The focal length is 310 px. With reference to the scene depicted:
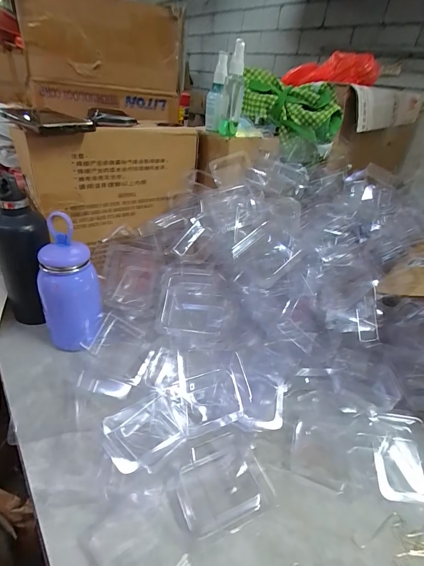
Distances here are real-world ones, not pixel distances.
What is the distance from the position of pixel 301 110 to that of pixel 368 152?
268 millimetres

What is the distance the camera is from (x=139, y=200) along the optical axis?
566 mm

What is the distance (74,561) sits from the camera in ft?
0.854

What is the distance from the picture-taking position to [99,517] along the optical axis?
287mm

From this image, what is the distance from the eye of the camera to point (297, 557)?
27.7 cm

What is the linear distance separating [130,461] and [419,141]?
3.305 feet

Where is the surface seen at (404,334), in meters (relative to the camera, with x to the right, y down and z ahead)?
(0.300, 0.081, 0.486)

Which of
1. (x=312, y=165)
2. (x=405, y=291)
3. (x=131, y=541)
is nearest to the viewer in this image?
(x=131, y=541)

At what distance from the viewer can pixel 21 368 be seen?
16.37 inches

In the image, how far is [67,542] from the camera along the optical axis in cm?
27.0

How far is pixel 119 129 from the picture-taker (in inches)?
19.50

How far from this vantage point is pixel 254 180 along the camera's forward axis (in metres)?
0.524

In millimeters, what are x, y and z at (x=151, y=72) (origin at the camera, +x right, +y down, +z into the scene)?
(-146, -502, 739)

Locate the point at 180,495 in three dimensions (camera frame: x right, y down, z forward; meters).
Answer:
(-0.032, 0.211, 0.308)

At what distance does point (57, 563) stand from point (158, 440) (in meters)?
0.127

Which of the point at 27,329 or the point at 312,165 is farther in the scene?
the point at 312,165

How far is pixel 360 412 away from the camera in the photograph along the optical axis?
0.392m

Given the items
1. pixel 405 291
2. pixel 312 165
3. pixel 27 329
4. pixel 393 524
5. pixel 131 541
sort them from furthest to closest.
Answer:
pixel 312 165
pixel 27 329
pixel 405 291
pixel 393 524
pixel 131 541

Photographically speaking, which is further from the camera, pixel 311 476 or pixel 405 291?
pixel 405 291

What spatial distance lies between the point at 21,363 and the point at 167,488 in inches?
10.35

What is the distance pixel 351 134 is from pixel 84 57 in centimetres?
59.7

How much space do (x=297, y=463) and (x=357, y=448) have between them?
79 mm

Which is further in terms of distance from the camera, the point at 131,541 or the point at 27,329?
the point at 27,329
